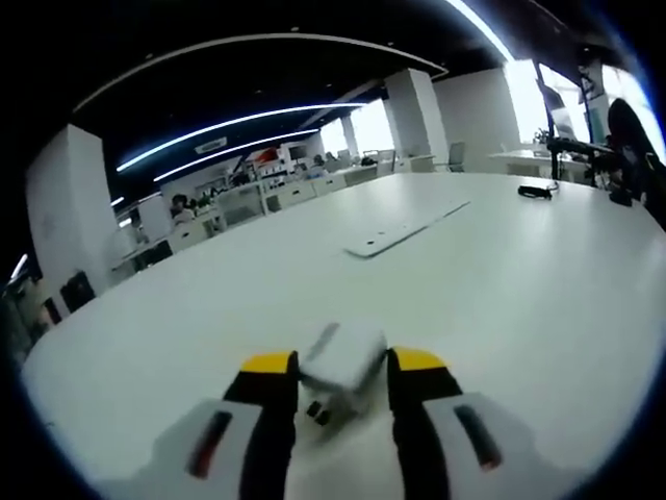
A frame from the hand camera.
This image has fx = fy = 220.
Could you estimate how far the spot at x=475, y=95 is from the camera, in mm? 3256 millimeters
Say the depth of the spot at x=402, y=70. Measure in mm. 3108 millimeters
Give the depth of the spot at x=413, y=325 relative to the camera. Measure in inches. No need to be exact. 6 inches
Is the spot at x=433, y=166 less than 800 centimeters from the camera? yes
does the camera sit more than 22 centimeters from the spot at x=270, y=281 yes
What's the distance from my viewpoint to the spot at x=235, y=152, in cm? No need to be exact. 554 centimeters
